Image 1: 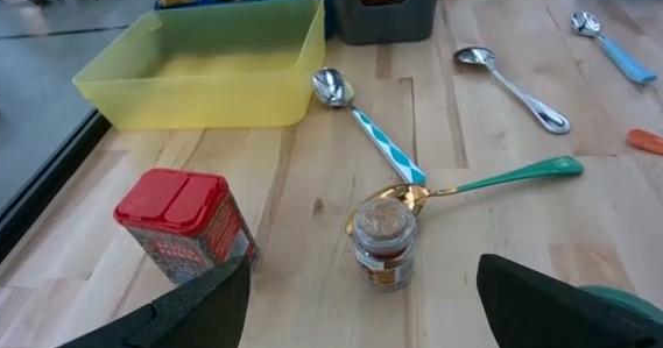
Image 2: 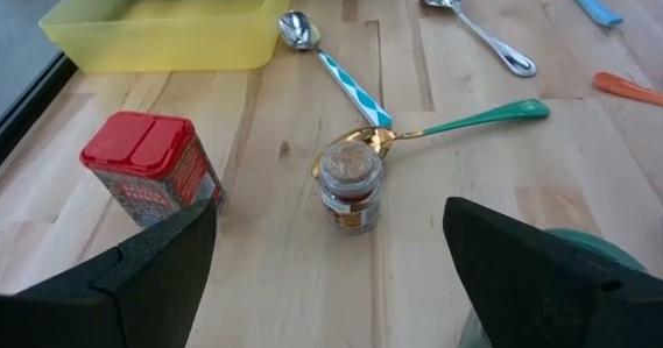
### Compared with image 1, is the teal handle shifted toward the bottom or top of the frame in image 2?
top

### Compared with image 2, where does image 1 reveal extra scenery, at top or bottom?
top

